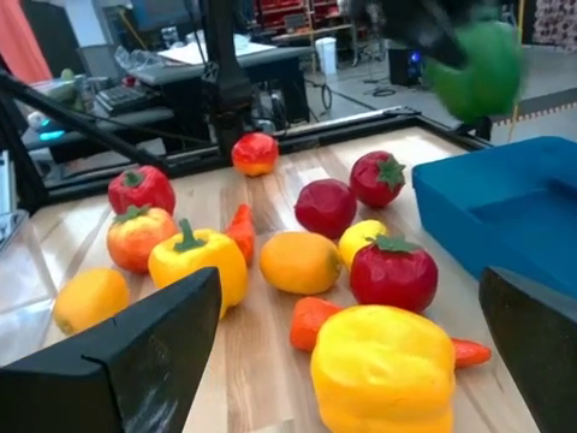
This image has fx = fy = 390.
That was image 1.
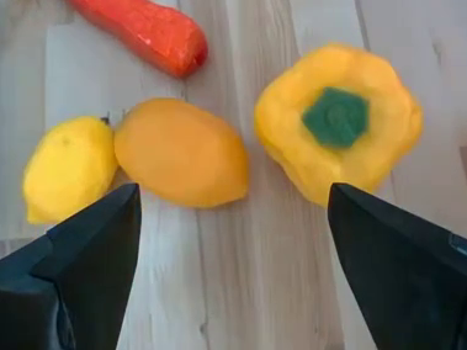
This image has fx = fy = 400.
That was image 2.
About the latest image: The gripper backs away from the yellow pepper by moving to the left.
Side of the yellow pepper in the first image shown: right.
